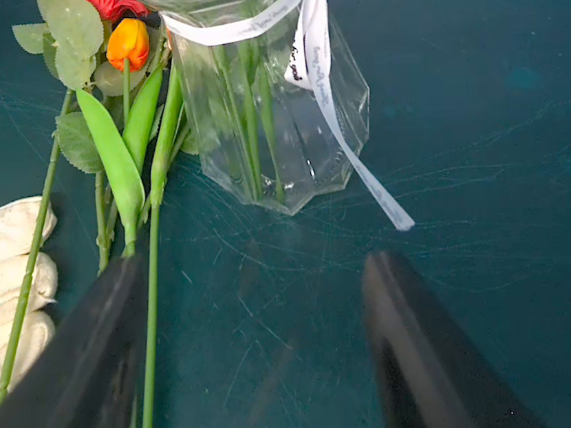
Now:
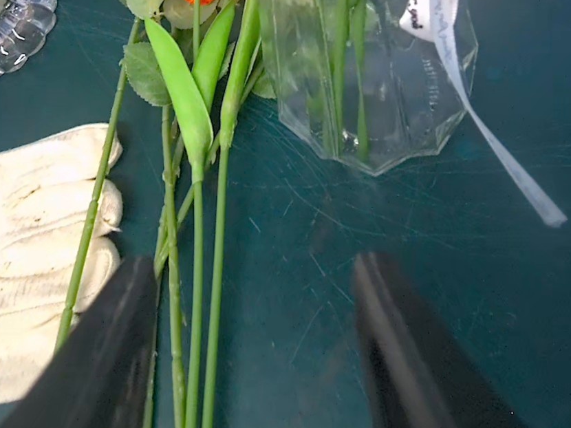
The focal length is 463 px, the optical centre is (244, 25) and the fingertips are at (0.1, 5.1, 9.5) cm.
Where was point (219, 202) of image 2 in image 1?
[152, 260]
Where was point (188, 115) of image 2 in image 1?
[120, 178]
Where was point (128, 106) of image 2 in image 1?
[62, 176]
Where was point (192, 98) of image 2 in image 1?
[123, 161]
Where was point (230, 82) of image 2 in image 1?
[159, 142]
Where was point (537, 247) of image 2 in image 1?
[430, 261]
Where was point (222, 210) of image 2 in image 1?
[155, 267]
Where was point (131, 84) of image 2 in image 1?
[64, 154]
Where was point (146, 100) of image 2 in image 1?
[79, 168]
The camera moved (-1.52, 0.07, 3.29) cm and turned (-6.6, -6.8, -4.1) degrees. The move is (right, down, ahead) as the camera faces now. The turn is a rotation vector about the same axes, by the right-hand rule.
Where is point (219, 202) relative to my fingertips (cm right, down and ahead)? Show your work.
Same point in image 1: (152, 260)
Lens distortion: small
Corrected for the turn = (152, 260) rotated by (6.6, 6.8, 4.1) degrees = (198, 188)
Disparity in x = 198 - 219 = -21 px
Pixels from centre = 198 - 244 = -46 px
Depth = (focal length × move right - pixels from centre × move ahead) / disparity = (463 × (-1.52) - (-46) × 3.29) / (-21) = (-703.76 - (-151.34)) / (-21) = -552.42 / (-21) = 26.3 cm
Right of the camera ≈ -1.4 cm
Down from the camera ≈ 9.4 cm
Offset = (right, down, depth) - fingertips = (-1.4, 9.4, 26.3) - (0.1, 5.1, 9.5) = (-1.5, 4.3, 16.8) cm
Between the fingers? no
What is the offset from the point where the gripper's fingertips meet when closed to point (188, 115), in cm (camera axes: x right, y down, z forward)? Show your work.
Same point in image 1: (120, 178)
Lens distortion: small
Corrected for the turn = (120, 178) rotated by (6.6, 6.8, 4.1) degrees = (172, 111)
Disparity in x = 172 - 188 = -16 px
Pixels from centre = 172 - 244 = -72 px
Depth = (focal length × move right - pixels from centre × move ahead) / disparity = (463 × (-1.52) - (-72) × 3.29) / (-16) = (-703.76 - (-236.88)) / (-16) = -466.88 / (-16) = 29.2 cm
Right of the camera ≈ -3.5 cm
Down from the camera ≈ 5.3 cm
Offset = (right, down, depth) - fingertips = (-3.5, 5.3, 29.2) - (0.1, 5.1, 9.5) = (-3.6, 0.2, 19.7) cm
Between the fingers? no
